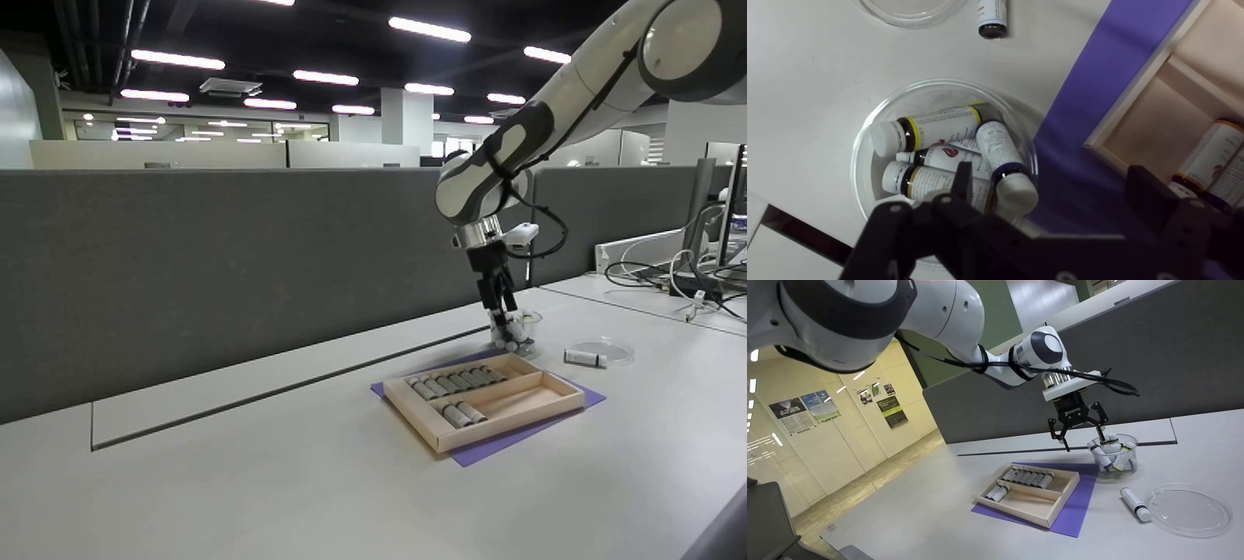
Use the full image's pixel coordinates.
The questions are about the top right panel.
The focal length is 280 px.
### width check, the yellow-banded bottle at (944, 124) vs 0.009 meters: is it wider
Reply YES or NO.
YES

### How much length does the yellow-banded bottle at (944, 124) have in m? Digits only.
0.078

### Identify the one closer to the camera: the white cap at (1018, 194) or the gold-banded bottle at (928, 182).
white cap

